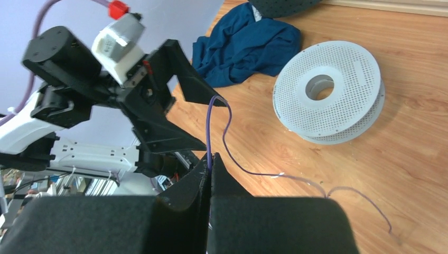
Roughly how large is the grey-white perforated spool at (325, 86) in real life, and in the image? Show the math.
Actual size ≈ 20.5 cm
Edge pixels: (315, 45), (340, 142)
Size in pixels = √((340 − 315)² + (142 − 45)²) = 100 px
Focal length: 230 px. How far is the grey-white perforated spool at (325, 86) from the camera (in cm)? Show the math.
Distance = focal length × actual size / size in pixels = 230 × 20.5 / 100 = 47.1 cm
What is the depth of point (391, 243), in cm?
35.7
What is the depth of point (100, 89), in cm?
31.0
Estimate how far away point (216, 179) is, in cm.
9.3
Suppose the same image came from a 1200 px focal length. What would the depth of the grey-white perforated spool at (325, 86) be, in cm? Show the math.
Distance = focal length × actual size / size in pixels = 1200 × 20.5 / 100 = 246.0 cm
